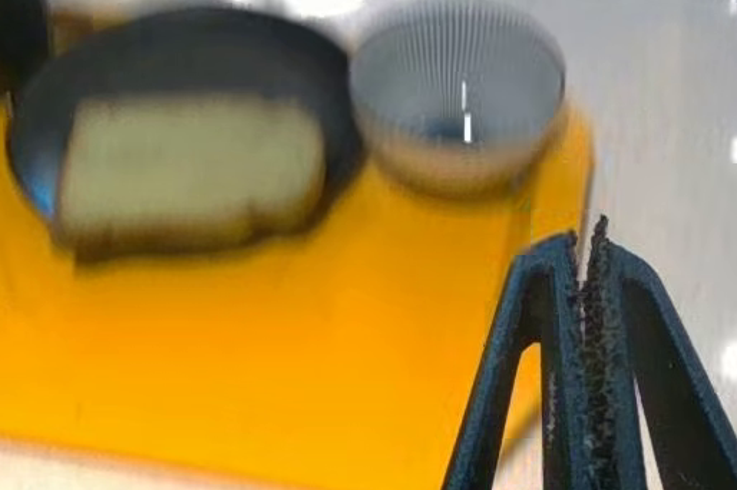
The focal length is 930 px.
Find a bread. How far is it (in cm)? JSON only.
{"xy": [194, 171], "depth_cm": 47.8}
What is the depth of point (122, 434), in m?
0.42
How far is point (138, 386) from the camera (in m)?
0.44
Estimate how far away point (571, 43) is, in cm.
60.2
